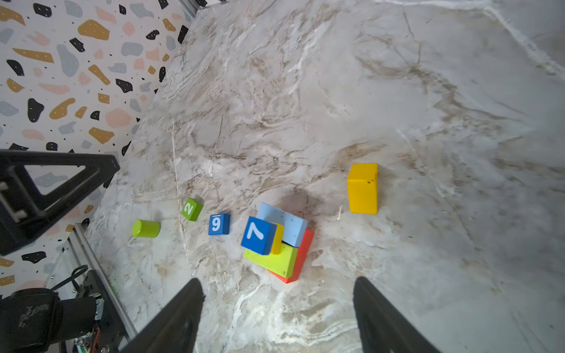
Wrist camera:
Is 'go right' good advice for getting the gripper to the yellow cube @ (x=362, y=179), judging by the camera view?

Yes

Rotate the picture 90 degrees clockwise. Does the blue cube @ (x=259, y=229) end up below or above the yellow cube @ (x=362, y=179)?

Above

